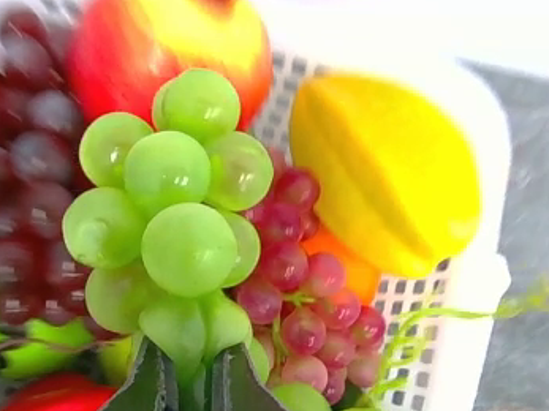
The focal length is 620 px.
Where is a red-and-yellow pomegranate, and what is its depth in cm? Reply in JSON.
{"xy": [165, 22], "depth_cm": 20.3}
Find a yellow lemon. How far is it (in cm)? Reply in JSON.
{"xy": [388, 166], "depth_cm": 24.1}
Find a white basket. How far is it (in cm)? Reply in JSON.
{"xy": [469, 283], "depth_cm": 26.1}
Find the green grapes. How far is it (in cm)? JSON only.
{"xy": [168, 215], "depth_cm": 12.4}
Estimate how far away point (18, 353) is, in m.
0.264
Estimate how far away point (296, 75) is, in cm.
27.4
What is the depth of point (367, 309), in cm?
27.1
